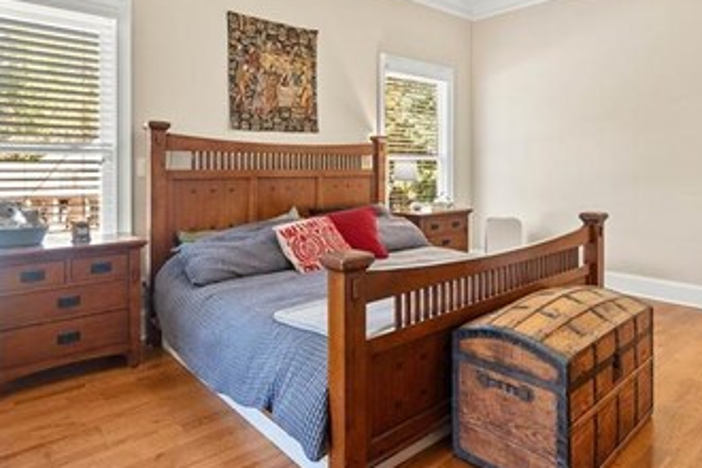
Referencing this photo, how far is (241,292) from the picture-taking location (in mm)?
2883

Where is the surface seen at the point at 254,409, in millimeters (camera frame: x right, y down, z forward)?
(-385, 737, 2425)

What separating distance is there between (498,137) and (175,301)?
12.3ft

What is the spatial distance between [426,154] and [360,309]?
3.88 m

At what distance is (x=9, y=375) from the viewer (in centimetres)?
305

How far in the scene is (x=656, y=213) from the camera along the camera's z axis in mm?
4270

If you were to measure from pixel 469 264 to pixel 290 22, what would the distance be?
2.88m

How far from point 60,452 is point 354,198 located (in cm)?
273

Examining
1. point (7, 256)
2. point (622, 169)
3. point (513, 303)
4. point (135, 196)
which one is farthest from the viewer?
point (622, 169)

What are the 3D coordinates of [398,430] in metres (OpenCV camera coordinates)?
(0.21, 0.76, 2.13)

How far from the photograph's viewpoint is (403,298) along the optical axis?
206 centimetres

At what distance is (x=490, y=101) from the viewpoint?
18.2 ft

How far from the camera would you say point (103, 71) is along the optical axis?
354cm

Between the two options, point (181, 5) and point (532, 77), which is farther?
point (532, 77)

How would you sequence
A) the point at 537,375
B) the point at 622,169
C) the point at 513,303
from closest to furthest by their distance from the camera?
the point at 537,375
the point at 513,303
the point at 622,169

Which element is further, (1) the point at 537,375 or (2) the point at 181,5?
(2) the point at 181,5

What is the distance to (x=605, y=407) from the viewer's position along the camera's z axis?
2000 millimetres

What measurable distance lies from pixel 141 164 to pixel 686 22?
4.31 meters

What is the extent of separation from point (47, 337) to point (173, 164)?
1.24 meters

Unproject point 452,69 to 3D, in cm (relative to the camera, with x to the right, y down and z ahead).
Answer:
(112, -179, 548)

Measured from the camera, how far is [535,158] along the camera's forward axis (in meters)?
5.18

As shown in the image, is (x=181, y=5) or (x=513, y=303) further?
(x=181, y=5)

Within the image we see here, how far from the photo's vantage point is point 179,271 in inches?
133
